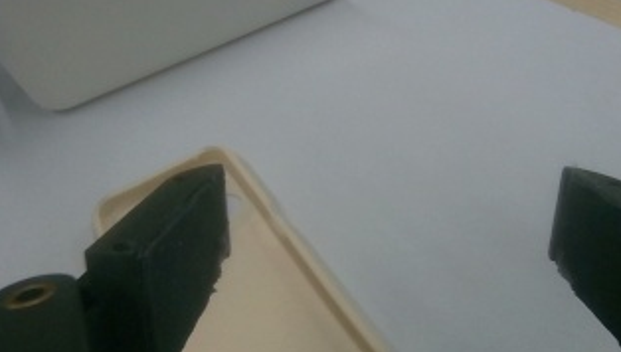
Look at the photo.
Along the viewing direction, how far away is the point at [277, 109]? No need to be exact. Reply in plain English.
Looking through the camera, the point at [277, 109] is about 29 cm away.
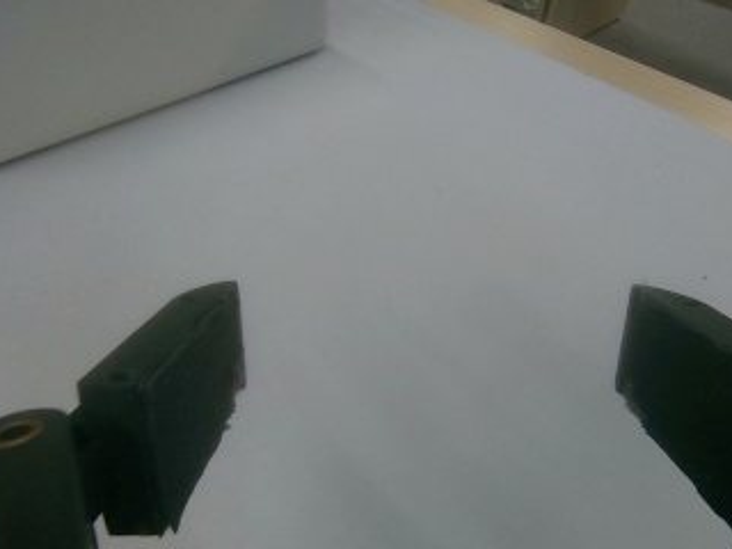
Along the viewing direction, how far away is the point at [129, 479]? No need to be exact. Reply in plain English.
Looking through the camera, the point at [129, 479] is about 7 cm away.
